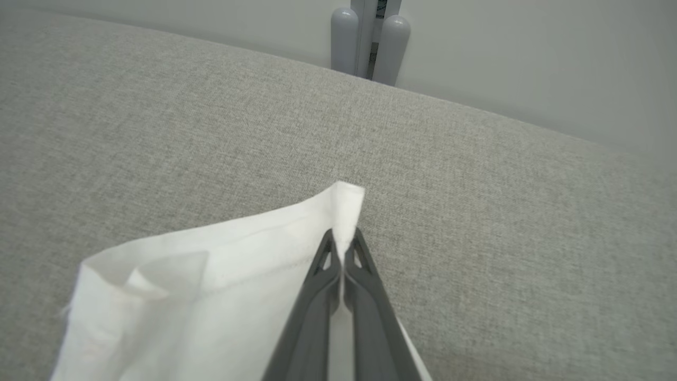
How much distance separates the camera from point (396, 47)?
24.8 cm

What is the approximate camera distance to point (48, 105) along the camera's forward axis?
0.14 metres

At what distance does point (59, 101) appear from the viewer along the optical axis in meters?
0.14

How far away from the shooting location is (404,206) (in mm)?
125

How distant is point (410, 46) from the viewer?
0.24 metres
